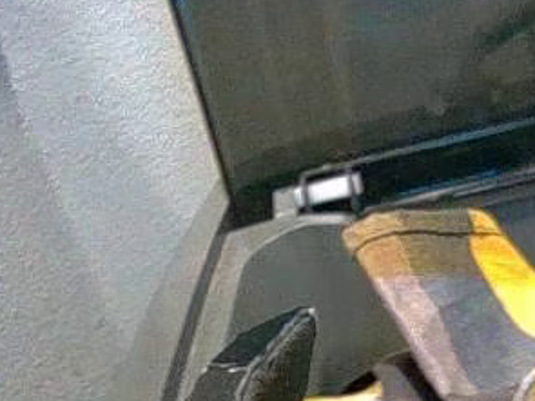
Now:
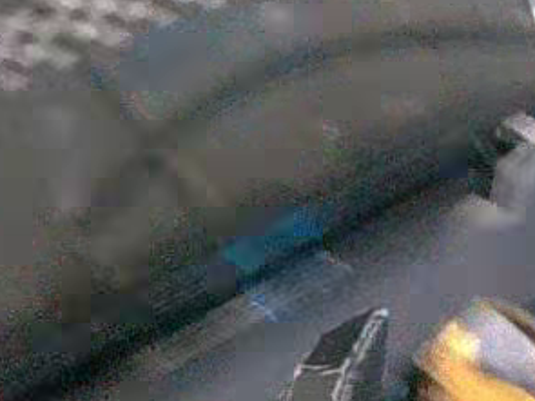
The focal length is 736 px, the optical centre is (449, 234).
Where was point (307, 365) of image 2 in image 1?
on the gripper
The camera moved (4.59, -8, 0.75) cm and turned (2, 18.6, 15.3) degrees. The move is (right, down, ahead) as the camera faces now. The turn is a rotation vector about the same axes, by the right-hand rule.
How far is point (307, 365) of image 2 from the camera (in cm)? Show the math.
Match in image 1: it moves with the camera, so can't triangulate
Estimated depth ≈ 9.0 cm
